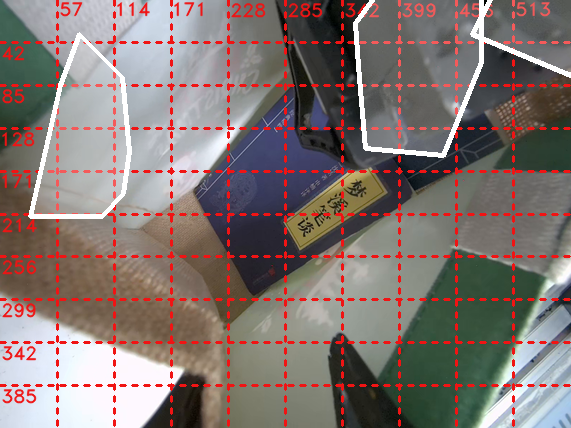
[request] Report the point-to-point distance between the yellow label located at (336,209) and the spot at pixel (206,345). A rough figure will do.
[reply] 0.18 m
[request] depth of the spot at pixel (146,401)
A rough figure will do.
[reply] 0.25 m
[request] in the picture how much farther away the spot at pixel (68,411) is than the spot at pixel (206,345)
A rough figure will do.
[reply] 0.15 m
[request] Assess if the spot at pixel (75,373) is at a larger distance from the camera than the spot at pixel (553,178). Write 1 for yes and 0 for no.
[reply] 1
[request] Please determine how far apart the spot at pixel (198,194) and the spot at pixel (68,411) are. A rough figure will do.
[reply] 0.25 m
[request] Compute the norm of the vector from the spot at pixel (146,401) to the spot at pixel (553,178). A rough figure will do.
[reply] 0.35 m
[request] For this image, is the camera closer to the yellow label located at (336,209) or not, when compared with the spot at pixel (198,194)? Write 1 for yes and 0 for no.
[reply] 1
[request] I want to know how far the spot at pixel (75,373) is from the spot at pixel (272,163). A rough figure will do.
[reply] 0.29 m
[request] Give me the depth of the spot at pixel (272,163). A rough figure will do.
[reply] 0.26 m
